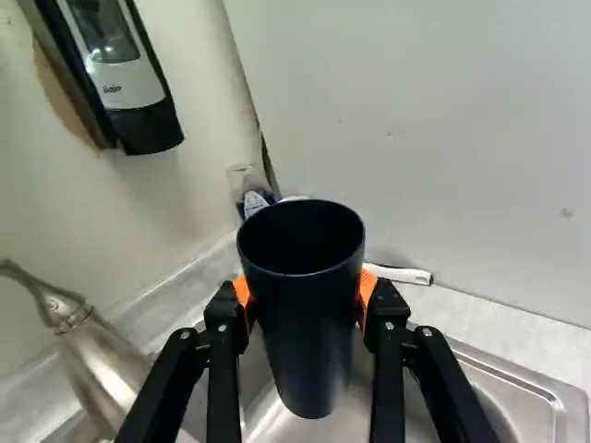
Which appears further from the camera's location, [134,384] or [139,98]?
[139,98]

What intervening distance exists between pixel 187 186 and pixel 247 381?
403mm

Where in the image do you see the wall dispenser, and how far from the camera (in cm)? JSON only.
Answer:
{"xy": [129, 85], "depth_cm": 28.3}

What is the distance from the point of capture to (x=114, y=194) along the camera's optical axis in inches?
14.38

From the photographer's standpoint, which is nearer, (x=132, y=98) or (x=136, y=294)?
(x=132, y=98)

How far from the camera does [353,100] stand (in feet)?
1.062

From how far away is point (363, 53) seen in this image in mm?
285

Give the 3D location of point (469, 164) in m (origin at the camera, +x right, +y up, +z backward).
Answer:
(0.205, 0.081, -0.272)

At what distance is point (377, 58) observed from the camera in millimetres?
278

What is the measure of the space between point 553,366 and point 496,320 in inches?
2.90

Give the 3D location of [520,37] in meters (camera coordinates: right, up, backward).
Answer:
(0.201, 0.180, -0.194)

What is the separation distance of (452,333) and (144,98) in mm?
542

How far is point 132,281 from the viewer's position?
0.408m

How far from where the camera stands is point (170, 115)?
0.326m

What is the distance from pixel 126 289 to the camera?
0.403m

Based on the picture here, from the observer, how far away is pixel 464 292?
1.190 feet

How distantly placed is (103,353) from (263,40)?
0.469 m

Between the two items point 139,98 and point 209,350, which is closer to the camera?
point 209,350
